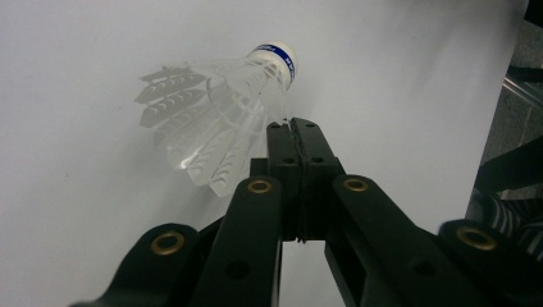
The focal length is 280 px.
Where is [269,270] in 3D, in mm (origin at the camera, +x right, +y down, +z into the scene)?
(0, 21, 51)

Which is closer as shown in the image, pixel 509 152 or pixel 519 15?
pixel 519 15

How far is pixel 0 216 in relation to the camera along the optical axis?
14.3 cm

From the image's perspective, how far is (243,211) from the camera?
0.067 metres

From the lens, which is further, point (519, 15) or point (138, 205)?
point (519, 15)

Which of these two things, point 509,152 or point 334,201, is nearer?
point 334,201

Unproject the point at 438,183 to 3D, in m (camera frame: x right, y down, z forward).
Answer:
(0.118, 0.021, 0.195)

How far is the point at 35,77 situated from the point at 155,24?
7.8 centimetres

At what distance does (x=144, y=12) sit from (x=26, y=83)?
0.272ft

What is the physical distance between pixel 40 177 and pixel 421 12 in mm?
296

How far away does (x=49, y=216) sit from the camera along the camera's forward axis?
147 mm

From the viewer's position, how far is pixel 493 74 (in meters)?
0.228

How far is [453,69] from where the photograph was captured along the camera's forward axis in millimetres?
222

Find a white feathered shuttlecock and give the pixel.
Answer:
(218, 109)

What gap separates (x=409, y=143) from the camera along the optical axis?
19.8 centimetres

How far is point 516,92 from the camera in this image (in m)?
1.052

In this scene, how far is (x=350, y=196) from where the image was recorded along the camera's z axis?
73 millimetres

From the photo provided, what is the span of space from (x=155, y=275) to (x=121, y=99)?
0.147 metres
